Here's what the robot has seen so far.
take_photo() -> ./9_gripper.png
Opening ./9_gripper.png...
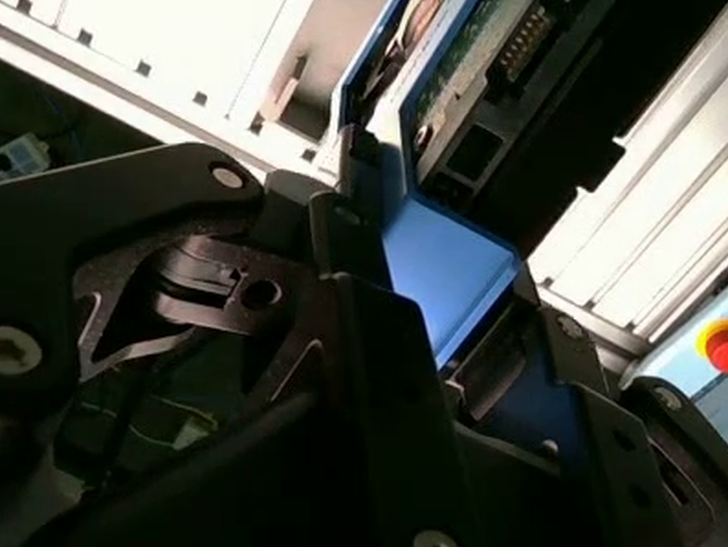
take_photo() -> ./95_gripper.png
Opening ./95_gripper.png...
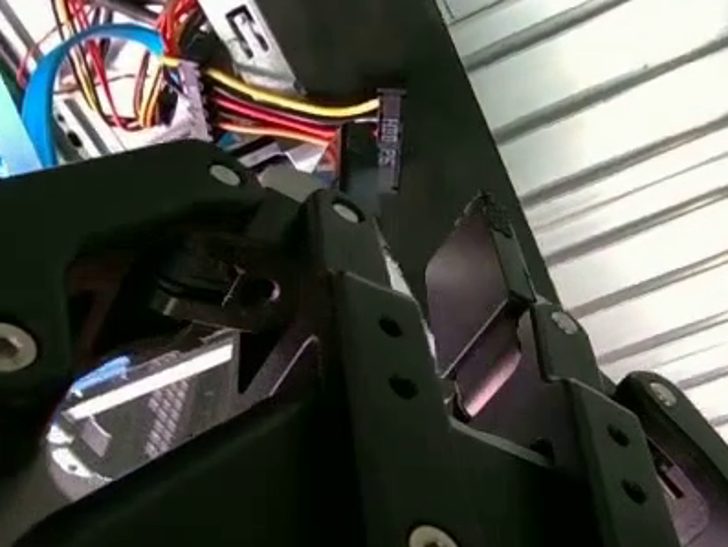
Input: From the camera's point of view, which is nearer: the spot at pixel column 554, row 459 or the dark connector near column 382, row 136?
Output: spot at pixel column 554, row 459
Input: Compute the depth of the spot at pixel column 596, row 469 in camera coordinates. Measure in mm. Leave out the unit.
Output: 86
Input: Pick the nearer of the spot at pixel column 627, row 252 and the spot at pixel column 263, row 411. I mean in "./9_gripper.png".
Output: spot at pixel column 263, row 411
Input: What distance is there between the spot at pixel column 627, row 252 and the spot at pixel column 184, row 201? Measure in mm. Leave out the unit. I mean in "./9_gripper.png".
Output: 469
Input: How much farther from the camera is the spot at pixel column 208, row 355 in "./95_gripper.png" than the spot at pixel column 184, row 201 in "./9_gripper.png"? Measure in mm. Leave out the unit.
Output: 136
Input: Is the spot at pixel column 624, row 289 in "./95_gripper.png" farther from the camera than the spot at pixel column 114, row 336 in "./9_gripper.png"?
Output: Yes.
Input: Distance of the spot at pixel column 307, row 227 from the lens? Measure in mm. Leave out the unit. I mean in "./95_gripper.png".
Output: 112
